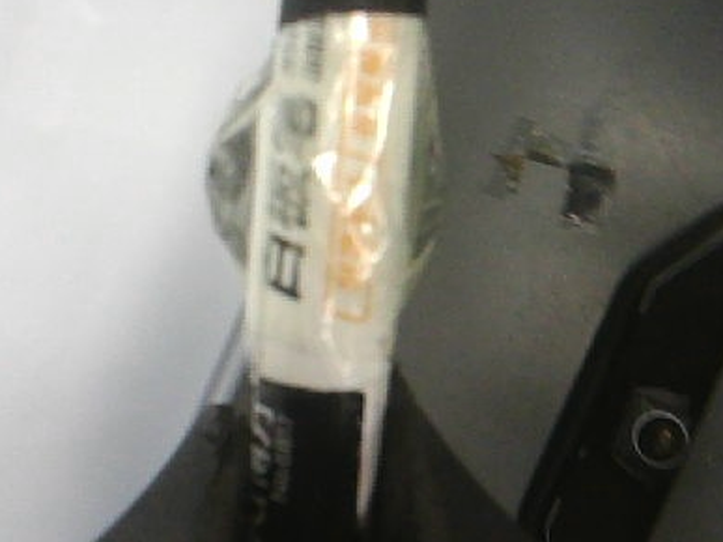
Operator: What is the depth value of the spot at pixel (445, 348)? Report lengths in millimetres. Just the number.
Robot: 1052
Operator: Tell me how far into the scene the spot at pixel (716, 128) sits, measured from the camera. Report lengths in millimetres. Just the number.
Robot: 1034
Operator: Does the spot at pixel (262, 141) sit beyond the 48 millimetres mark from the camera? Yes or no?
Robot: Yes
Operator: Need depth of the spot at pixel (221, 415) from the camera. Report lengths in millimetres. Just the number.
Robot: 118
